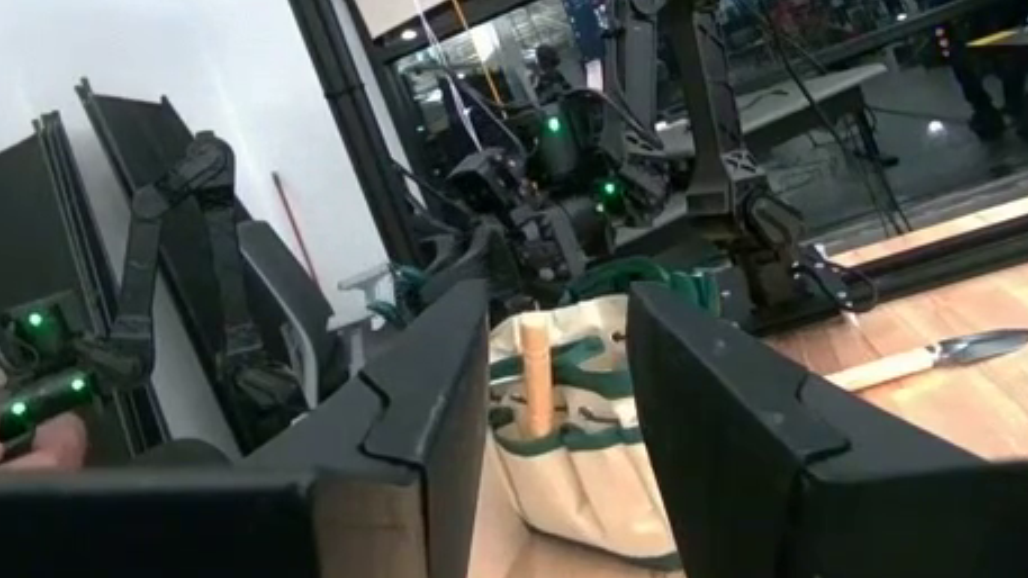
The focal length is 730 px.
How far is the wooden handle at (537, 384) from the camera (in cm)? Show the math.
Physical size ≈ 7.9 cm
Edges: (536, 315), (539, 437)
Size in pixels = √((539 − 536)² + (437 − 315)²) = 122 px
Depth = focal length × physical size ÷ size in pixels = 730 × 7.9 ÷ 122 = 47.3 cm
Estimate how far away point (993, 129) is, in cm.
351.4
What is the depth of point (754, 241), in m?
0.738
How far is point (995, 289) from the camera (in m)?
0.653
